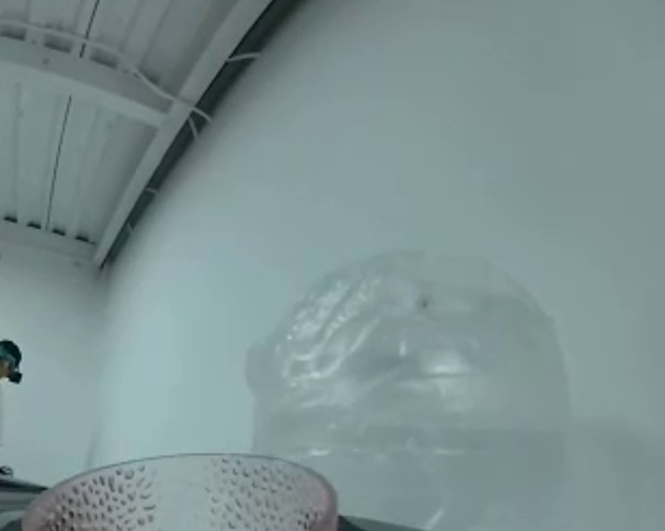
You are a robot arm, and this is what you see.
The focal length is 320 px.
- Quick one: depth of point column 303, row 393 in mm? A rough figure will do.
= 214
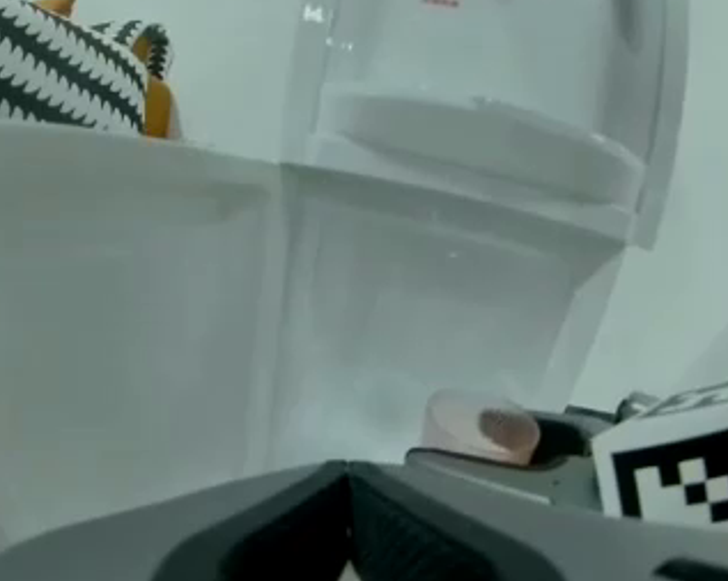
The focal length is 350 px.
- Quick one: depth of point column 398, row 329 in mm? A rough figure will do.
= 333
